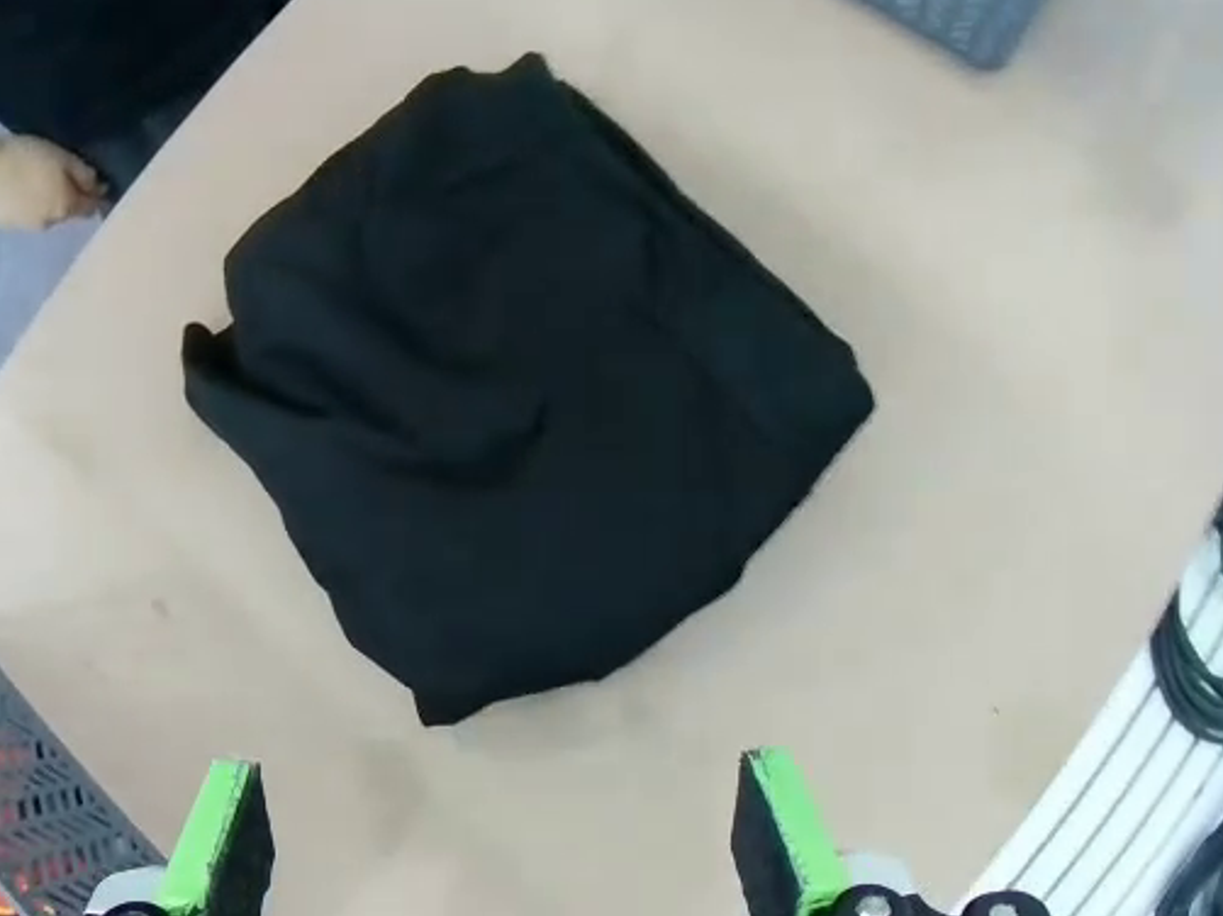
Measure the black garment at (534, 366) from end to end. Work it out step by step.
True span ≈ 23.1 cm
Endpoints: (312, 574), (700, 212)
Span in the image = √((700 − 312)² + (574 − 212)²) = 531 px
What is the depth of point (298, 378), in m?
0.376
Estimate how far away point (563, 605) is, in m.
0.350
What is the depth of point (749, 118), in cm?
41.3
